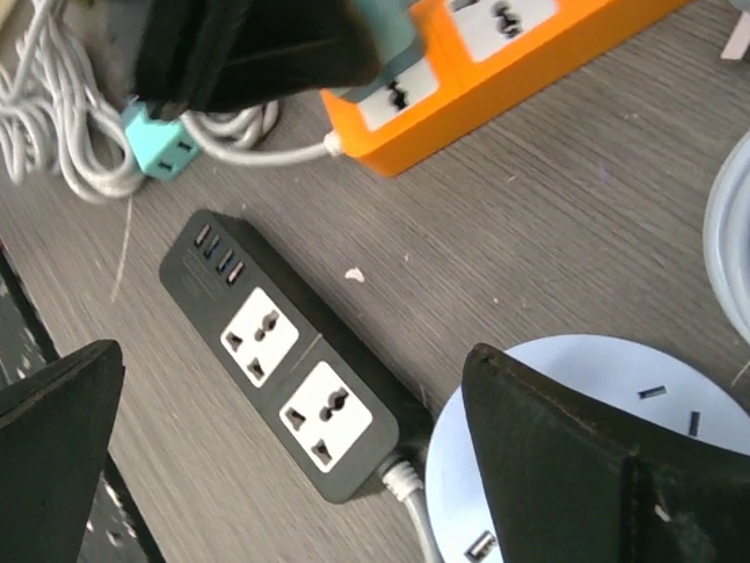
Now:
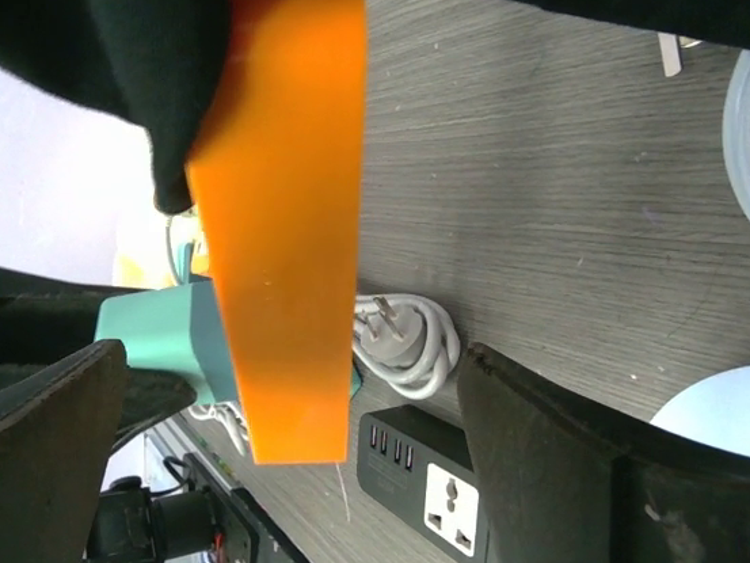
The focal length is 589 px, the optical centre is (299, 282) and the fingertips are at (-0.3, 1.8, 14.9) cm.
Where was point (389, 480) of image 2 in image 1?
[199, 285]
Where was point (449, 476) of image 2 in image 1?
[273, 308]
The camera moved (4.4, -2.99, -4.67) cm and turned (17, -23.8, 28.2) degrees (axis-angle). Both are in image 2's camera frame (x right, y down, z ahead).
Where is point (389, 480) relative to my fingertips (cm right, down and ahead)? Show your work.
In image 1: (199, 285)
Lens distortion: small
With the camera's turn undone = (199, 285) rotated by (-17, 23.8, -28.2) degrees = (501, 451)
Parallax in x = 501 - 389 = 112 px
Pixels from centre = 501 - 299 = 202 px
Depth = (focal length · move right - pixels from centre · move ahead) / parallax = (589 · 4.4 - 202 · (-4.67)) / 112 = (2591.6 - (-943.34)) / 112 = 3534.94 / 112 = 31.6 cm
Right of the camera = (x - centre x) · depth / focal length = (389 - 299) · 31.6 / 589 = 4.8 cm
Down from the camera = (y - centre y) · depth / focal length = (480 - 282) · 31.6 / 589 = 10.6 cm
Offset = (right, down, depth) - fingertips = (4.8, 10.6, 31.6) - (-0.3, 1.8, 14.9) = (5.1, 8.8, 16.7) cm
Between the fingers? no
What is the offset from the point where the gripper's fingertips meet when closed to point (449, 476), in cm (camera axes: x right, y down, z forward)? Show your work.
In image 1: (273, 308)
Lens distortion: small
With the camera's turn undone = (273, 308) rotated by (-17, 23.8, -28.2) degrees = (592, 440)
Parallax in x = 592 - 449 = 143 px
Pixels from centre = 592 - 299 = 293 px
Depth = (focal length · move right - pixels from centre · move ahead) / parallax = (589 · 4.4 - 293 · (-4.67)) / 143 = (2591.6 - (-1368.31)) / 143 = 3959.91 / 143 = 27.7 cm
Right of the camera = (x - centre x) · depth / focal length = (449 - 299) · 27.7 / 589 = 7.1 cm
Down from the camera = (y - centre y) · depth / focal length = (476 - 282) · 27.7 / 589 = 9.1 cm
Offset = (right, down, depth) - fingertips = (7.1, 9.1, 27.7) - (-0.3, 1.8, 14.9) = (7.4, 7.3, 12.8) cm
Between the fingers? no
